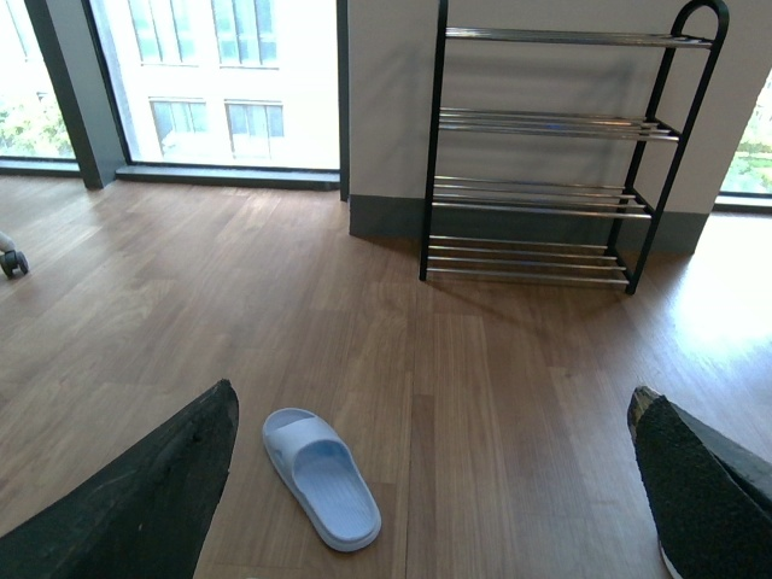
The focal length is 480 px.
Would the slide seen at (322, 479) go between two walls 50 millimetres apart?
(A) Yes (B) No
B
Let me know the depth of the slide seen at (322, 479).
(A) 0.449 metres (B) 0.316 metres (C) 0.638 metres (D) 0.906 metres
C
